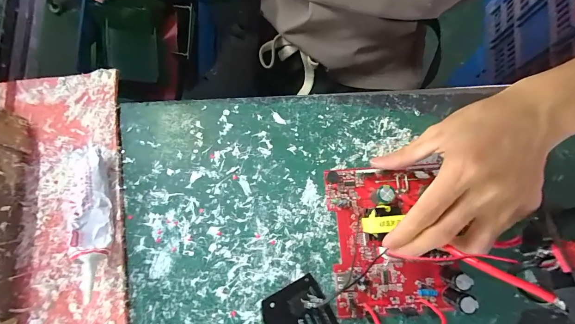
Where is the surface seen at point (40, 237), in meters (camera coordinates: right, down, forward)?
(-0.223, 0.068, 0.258)

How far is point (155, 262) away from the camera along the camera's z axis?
10.19 inches

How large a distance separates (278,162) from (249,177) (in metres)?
0.03

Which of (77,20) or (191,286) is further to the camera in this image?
(77,20)

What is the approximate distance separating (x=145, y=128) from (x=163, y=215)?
8.9cm

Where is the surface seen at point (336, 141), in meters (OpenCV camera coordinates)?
(0.048, -0.020, 0.282)

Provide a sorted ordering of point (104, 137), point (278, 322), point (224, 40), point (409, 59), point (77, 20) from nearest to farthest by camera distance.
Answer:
point (278, 322)
point (104, 137)
point (409, 59)
point (77, 20)
point (224, 40)

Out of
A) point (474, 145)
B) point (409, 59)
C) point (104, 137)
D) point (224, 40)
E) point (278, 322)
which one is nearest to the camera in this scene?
point (474, 145)

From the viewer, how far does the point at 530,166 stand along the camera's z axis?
0.20m

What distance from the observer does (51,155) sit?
0.27m

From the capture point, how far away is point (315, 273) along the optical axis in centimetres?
25.7

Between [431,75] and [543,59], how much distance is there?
1.010 ft

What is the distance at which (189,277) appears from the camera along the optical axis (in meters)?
0.26

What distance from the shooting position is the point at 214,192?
0.893 ft

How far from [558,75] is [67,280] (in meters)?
0.43

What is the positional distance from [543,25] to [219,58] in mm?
950

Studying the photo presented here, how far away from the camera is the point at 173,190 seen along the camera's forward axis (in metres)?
0.27

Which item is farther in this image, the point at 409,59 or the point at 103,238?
the point at 409,59

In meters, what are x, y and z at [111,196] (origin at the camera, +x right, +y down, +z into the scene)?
(-0.163, 0.032, 0.265)

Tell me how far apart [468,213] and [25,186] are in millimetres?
379

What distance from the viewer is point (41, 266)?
253 millimetres

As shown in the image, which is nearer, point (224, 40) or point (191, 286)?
point (191, 286)

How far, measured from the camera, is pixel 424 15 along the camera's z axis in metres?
0.33
